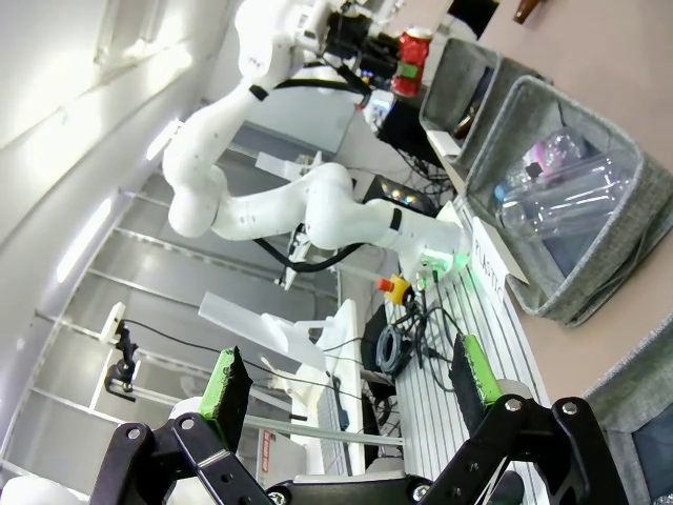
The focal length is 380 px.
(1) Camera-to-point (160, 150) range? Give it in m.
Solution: ~3.99 m
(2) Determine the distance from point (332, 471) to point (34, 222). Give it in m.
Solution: ~2.41 m
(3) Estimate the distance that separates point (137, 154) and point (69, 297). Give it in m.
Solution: ~1.68 m
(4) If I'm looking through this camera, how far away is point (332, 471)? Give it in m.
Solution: ~0.95 m
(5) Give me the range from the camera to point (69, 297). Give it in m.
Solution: ~2.52 m
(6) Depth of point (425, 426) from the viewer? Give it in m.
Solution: ~0.82 m
